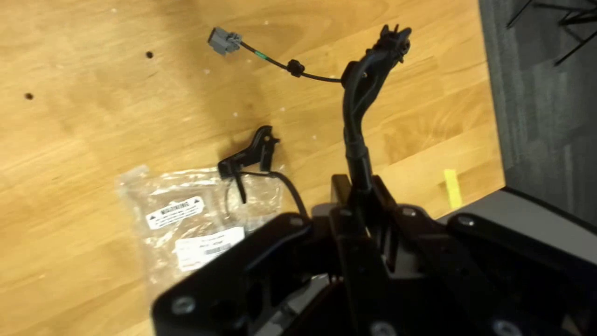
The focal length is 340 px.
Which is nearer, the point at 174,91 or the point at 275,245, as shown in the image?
the point at 275,245

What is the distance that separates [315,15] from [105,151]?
366 millimetres

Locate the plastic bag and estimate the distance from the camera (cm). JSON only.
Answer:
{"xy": [168, 242], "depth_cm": 53.6}

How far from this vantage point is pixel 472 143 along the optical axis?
63.9 cm

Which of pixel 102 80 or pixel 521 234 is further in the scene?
pixel 102 80

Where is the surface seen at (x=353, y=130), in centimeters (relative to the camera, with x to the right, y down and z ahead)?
(2.5, -1.9, 16.0)

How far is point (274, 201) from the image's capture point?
1.873 ft

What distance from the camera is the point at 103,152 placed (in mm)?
490

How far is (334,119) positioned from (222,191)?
8.48 inches

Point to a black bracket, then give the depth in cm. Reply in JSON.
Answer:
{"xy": [247, 157], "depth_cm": 52.4}

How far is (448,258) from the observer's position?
0.309 feet

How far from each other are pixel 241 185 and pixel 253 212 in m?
0.06

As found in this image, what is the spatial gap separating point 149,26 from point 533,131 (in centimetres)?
181.8

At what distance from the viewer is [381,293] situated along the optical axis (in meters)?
0.08

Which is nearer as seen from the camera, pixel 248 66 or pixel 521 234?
pixel 521 234

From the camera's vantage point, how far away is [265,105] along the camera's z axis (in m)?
0.53

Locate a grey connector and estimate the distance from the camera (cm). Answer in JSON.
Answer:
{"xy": [224, 41], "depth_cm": 47.7}

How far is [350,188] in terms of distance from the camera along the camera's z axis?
151 mm

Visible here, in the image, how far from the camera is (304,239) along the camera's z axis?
0.381 ft

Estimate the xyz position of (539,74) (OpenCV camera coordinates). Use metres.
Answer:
(1.120, -0.445, 1.600)
